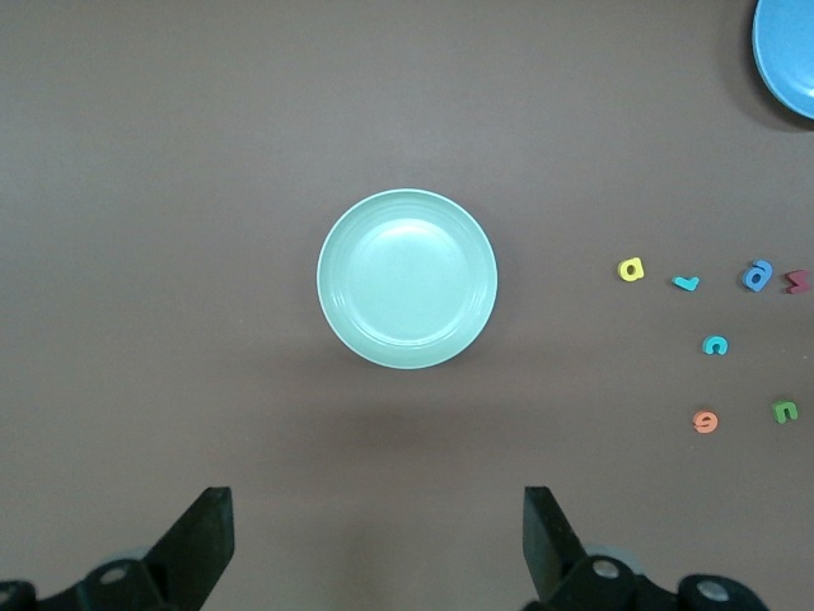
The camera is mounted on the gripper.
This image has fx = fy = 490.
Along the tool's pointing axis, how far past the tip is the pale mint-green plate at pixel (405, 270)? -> about 0.398 meters
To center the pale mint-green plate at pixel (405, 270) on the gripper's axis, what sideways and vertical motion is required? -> right 0.003 meters, then up 0.073 meters
